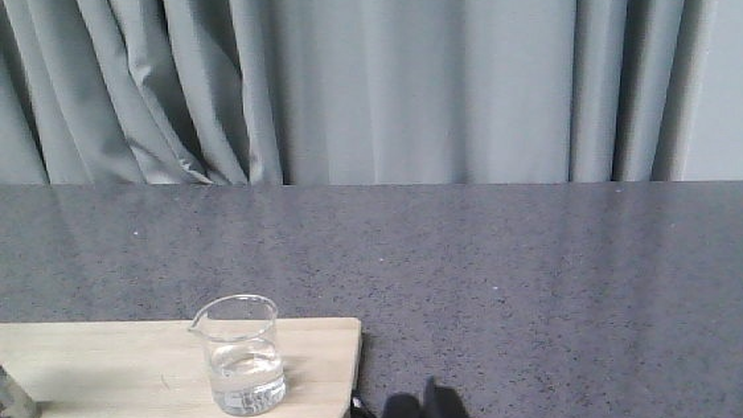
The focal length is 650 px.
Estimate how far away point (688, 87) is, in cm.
73.6
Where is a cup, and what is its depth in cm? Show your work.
Location: (233, 328)
Edges: (230, 296), (244, 416)
Span in the image = sqrt((244 - 230)**2 + (416 - 296)**2) = 121 px
Physical span ~ 7.5 cm
Distance from the camera = focal length * physical span / span in the image = 650 * 7.5 / 121 = 40.3 cm
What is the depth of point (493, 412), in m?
0.43
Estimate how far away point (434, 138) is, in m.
0.77
